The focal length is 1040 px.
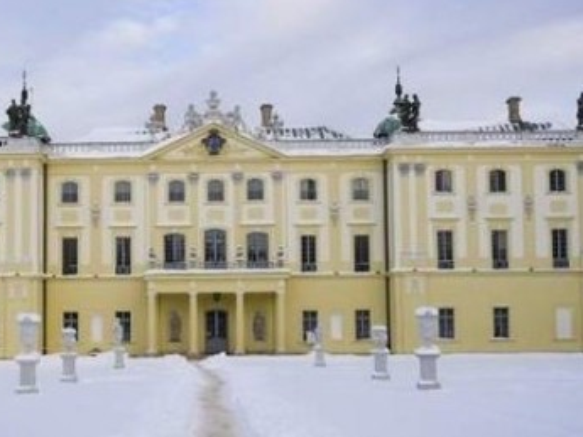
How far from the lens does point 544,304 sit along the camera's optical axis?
166ft

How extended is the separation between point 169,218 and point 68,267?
5613 mm

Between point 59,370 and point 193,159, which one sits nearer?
point 59,370

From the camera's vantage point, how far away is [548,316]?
50.4 m

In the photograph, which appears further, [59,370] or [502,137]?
[502,137]

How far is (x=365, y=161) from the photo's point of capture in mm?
51737

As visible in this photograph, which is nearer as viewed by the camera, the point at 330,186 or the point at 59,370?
the point at 59,370

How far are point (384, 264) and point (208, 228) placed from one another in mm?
8843

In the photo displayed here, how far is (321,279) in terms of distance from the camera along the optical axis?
51123mm

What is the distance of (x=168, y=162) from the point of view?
5111 cm

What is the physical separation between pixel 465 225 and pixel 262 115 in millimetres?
12775

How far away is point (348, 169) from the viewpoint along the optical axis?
5169 cm

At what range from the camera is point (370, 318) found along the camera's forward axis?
51.1 m

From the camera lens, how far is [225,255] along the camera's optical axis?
5091 cm

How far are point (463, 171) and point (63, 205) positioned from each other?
19.7 m

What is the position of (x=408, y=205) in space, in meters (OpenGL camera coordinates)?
(5.57, 0.65, -50.15)

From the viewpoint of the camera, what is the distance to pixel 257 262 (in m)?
50.8

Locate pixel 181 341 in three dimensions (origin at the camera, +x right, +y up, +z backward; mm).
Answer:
(-5360, -6025, -50383)

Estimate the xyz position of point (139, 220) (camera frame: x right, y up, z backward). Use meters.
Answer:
(-7.52, -0.08, -50.93)

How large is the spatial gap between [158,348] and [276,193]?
9.57m

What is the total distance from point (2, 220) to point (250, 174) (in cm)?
1239
